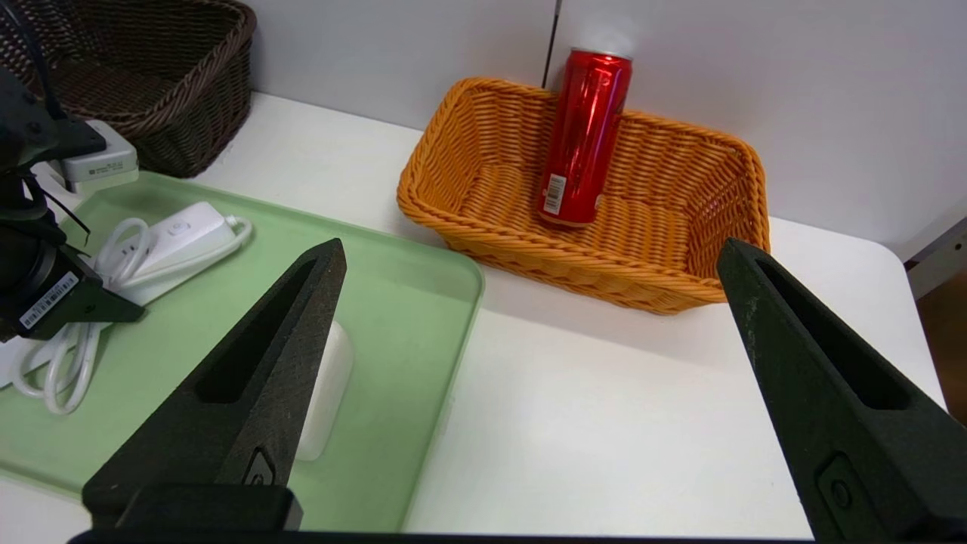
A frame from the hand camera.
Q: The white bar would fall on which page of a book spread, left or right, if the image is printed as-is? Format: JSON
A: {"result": "left"}
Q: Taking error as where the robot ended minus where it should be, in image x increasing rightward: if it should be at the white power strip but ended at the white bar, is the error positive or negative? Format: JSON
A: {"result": "positive"}
